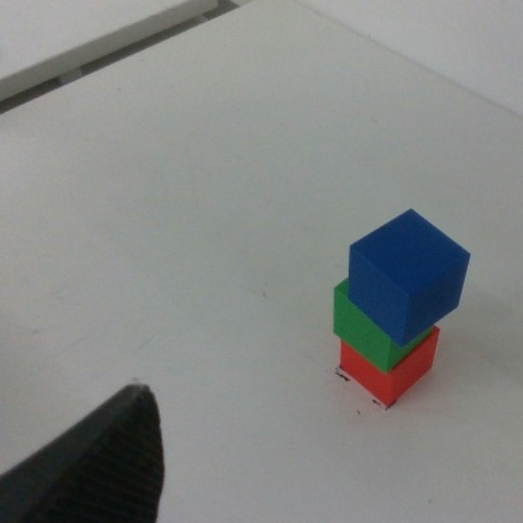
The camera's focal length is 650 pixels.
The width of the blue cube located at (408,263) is 6.8cm.
